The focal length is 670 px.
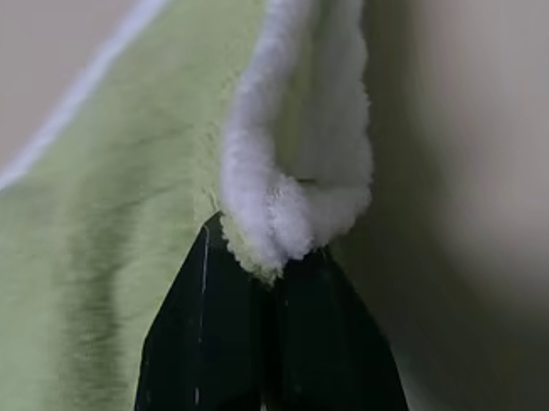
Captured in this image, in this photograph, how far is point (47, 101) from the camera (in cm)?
25.7

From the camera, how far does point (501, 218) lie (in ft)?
0.424

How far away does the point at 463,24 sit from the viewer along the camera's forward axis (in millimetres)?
143

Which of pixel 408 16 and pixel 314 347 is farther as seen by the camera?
pixel 408 16

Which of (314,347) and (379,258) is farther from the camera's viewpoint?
(379,258)

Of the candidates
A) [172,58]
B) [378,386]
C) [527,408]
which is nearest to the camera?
[378,386]

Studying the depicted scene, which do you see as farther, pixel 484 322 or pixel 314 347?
pixel 484 322

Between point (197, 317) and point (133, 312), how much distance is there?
0.247ft

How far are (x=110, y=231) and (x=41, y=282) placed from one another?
0.032m

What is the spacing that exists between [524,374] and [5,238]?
154mm

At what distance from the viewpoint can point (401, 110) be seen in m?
0.148

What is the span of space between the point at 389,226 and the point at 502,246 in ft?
0.078

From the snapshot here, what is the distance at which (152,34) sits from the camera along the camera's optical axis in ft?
0.583

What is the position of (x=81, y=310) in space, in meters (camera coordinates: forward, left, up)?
(0.174, 0.051, -0.028)

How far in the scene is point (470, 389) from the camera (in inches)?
4.97

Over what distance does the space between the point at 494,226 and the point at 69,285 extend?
4.23 inches

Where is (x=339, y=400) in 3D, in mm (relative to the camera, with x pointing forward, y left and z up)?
(81, -7, -23)

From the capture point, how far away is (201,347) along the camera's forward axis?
0.087 m

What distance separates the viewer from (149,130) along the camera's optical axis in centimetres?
17.0

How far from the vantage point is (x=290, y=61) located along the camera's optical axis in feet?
0.409

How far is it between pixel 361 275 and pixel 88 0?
16.9cm

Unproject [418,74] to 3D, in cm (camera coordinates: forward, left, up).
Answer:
(14.8, -3.1, 2.8)

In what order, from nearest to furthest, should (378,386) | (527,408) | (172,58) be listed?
(378,386) → (527,408) → (172,58)
